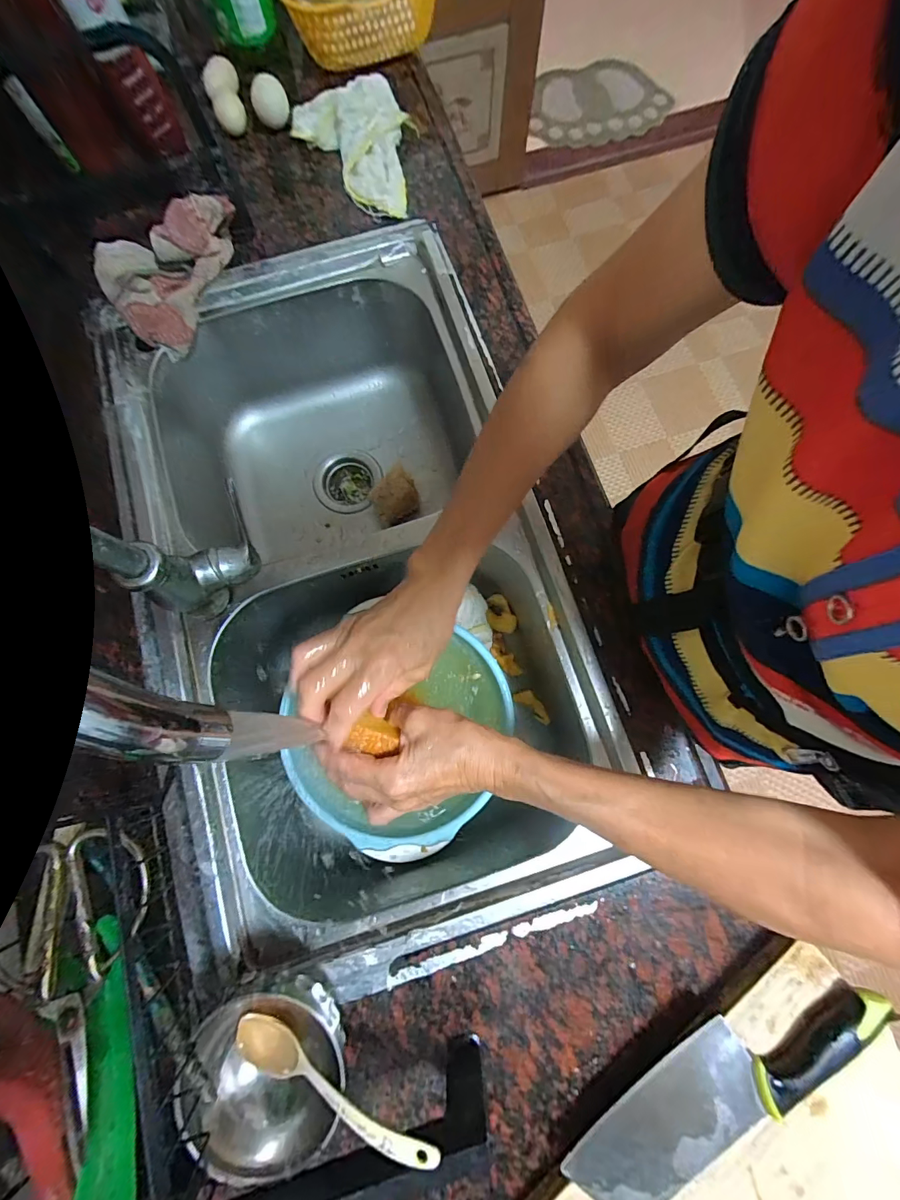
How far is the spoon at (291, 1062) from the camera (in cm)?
32.8
